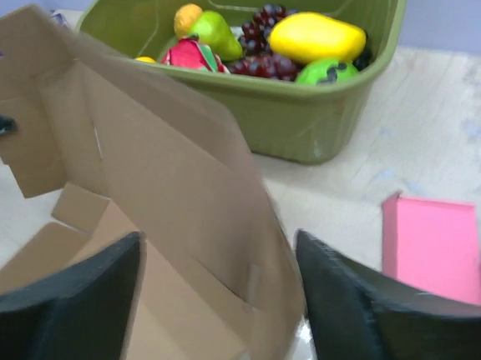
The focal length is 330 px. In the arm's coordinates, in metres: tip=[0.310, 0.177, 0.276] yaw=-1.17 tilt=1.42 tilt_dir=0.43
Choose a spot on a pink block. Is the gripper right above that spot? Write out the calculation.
Pink block: pixel (435, 243)
Going straight down, the gripper lands at: (264, 330)
Gap right in the picture: about 0.192 m
Gap up in the picture: about 0.077 m
Picture right, in the arm's axes = (cos(yaw), sin(yaw)) = (cos(-1.17), sin(-1.17)) = (0.390, -0.921)
Picture up, in the arm's axes = (-sin(yaw), cos(yaw)) = (0.921, 0.390)
Move = gap right * picture right + gap up * picture up = 0.192 * (0.390, -0.921) + 0.077 * (0.921, 0.390) = (0.146, -0.147) m
New position = tip + move = (0.310, 0.177) + (0.146, -0.147) = (0.456, 0.030) m
Distance to move = sqrt(0.146^2 + (-0.147)^2) = 0.207 m
Lined up (within 0.02 m)? 0.207 >= 0.02, so no
